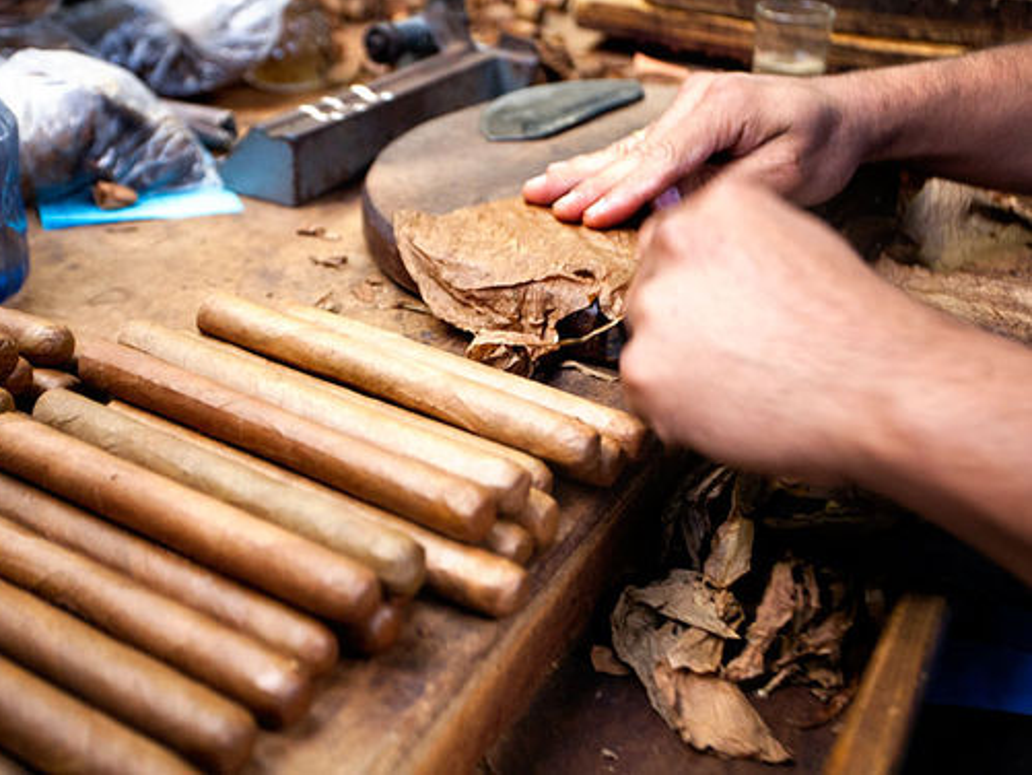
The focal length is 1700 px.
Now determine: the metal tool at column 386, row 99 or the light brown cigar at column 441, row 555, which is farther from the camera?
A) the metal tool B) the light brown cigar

A) the metal tool

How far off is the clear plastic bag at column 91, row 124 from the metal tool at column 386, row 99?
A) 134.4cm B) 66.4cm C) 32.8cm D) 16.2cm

D) 16.2cm

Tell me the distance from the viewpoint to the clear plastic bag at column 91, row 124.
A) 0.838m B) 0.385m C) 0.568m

A) 0.838m

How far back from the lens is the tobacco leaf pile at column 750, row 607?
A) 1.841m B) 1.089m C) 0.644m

C) 0.644m

